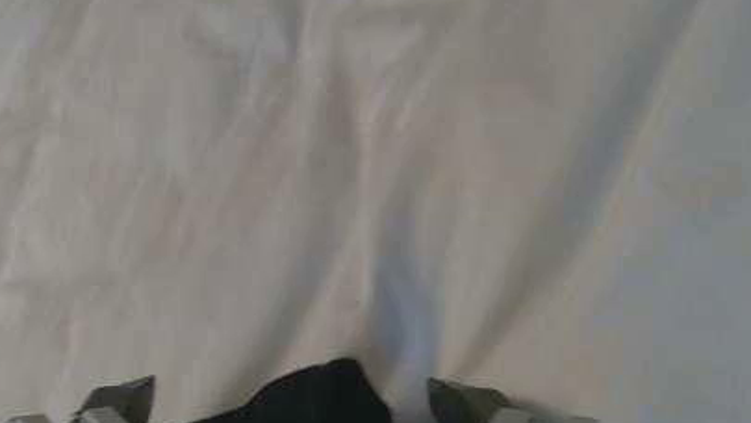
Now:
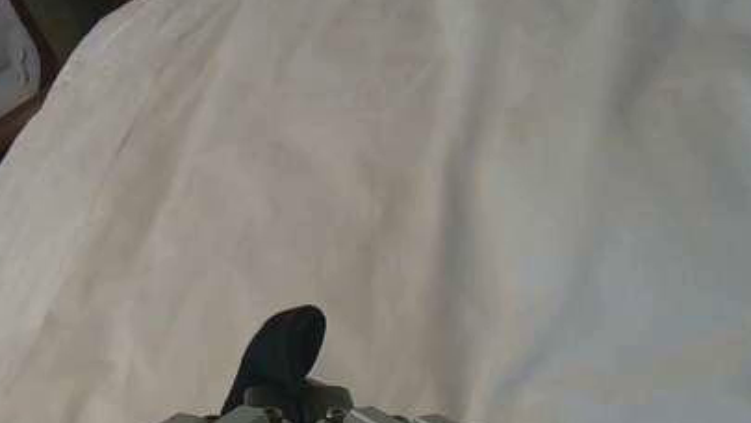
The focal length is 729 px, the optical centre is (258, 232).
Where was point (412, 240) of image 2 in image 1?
out of view
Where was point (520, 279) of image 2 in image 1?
out of view
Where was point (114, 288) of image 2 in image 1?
[51, 73]
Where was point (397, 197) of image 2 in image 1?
out of view
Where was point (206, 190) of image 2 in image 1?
out of view
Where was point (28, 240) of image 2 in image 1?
out of view
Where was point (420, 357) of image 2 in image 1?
[265, 0]
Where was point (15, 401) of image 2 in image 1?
out of view
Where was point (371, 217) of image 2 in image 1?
out of view
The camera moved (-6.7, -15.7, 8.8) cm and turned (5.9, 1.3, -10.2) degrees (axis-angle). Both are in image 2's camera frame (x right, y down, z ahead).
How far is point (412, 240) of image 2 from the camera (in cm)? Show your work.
Match in image 1: out of view, so can't triangulate
Estimated depth ≈ 42.6 cm
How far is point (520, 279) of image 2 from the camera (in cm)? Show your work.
Match in image 1: out of view, so can't triangulate
Estimated depth ≈ 36.1 cm
